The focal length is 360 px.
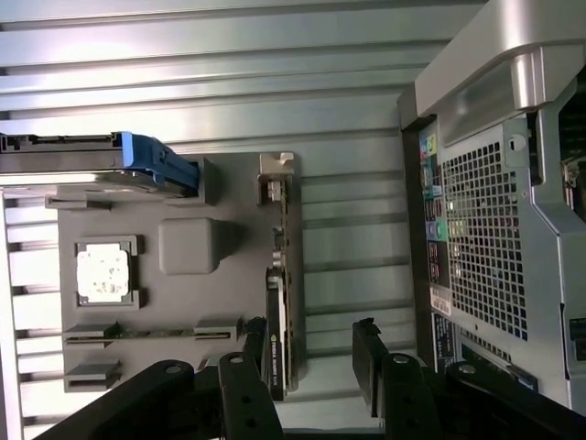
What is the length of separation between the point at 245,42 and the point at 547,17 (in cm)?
24.1

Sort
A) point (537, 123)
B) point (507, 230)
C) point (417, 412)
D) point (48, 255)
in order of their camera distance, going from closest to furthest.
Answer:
point (417, 412) → point (537, 123) → point (507, 230) → point (48, 255)

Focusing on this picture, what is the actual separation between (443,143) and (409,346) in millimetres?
184

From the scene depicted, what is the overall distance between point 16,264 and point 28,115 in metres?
0.137

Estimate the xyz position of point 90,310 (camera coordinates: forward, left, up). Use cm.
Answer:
(30.7, 17.3, -7.4)

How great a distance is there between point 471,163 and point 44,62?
0.375 m

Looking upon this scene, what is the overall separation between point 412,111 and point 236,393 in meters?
0.265

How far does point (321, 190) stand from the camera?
33.1 cm

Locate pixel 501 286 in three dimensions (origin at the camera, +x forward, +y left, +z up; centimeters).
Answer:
(21.1, -12.4, -3.6)

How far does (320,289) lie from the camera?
33.2 cm

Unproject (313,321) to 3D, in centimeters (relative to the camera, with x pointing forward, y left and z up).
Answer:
(33.2, -2.0, -8.9)

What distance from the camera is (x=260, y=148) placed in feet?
1.084

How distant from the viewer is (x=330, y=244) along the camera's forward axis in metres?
0.332

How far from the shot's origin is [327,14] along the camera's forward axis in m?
0.329

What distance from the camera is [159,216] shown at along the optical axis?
32.0cm

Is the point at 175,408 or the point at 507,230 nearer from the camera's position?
the point at 175,408

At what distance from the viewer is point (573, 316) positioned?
16.4 cm

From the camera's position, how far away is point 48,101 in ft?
1.080

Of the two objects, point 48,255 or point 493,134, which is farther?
point 48,255

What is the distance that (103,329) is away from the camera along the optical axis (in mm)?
301

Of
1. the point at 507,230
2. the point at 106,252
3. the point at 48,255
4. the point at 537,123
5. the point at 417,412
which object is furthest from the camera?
the point at 48,255

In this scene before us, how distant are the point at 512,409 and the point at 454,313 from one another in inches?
8.16
